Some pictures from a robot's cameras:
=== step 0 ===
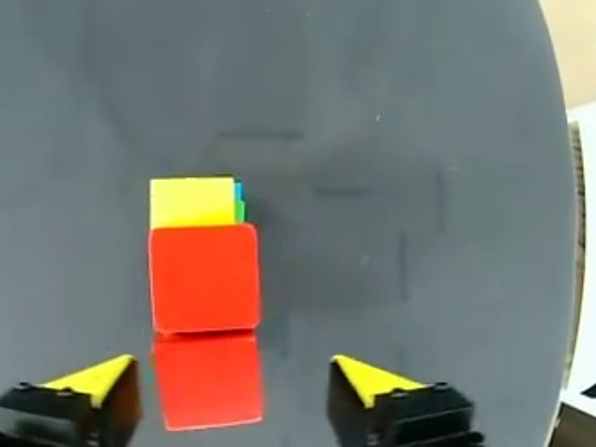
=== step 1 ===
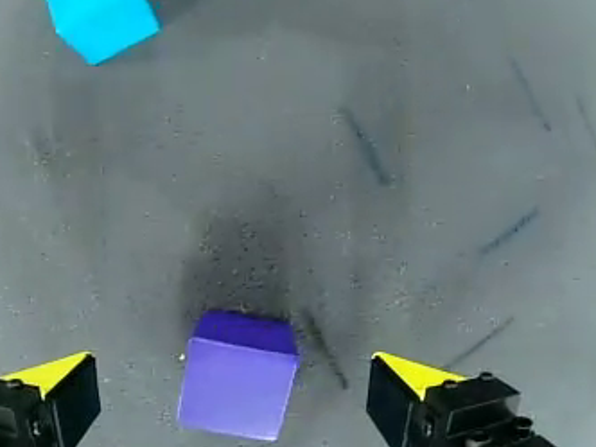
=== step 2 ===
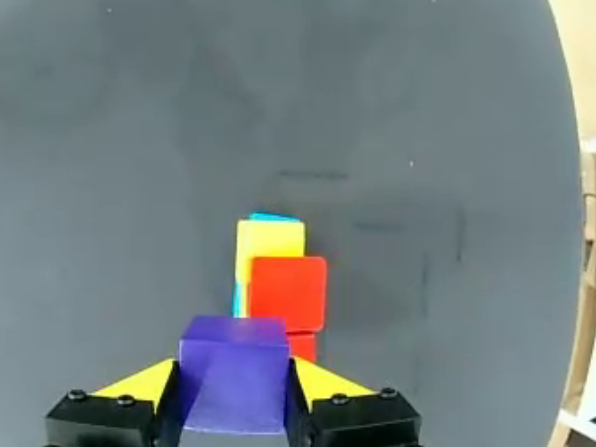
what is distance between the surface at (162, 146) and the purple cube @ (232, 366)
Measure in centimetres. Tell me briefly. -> Roughly 19.3 cm.
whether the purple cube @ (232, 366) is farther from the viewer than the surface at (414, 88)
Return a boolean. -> false
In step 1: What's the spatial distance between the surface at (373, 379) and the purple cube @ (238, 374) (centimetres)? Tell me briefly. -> I'd say 4.1 cm.
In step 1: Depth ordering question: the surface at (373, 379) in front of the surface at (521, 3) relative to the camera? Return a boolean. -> true
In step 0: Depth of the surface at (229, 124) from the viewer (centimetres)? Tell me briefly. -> It's about 21.8 cm away.
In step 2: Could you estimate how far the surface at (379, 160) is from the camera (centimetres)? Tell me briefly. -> Around 27.9 cm.
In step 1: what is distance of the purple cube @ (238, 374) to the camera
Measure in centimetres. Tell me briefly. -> About 9.5 cm from the camera.
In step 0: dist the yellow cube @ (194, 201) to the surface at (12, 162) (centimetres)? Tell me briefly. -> Somewhere around 15.5 cm.
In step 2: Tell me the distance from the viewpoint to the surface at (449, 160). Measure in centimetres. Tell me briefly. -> Roughly 28.9 cm from the viewpoint.
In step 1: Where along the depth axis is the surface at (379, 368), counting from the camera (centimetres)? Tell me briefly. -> The depth is 10.3 cm.
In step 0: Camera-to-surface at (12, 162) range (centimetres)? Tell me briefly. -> Somewhere near 18.5 cm.
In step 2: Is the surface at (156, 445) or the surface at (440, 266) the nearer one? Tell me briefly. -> The closer one is the surface at (156, 445).
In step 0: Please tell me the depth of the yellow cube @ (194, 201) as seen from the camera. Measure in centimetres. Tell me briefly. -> Maybe 12.9 cm.
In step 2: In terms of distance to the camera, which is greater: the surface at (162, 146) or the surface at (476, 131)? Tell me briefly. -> I'd go with the surface at (476, 131).
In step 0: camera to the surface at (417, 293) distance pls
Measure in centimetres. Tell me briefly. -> It's 24.7 cm away.
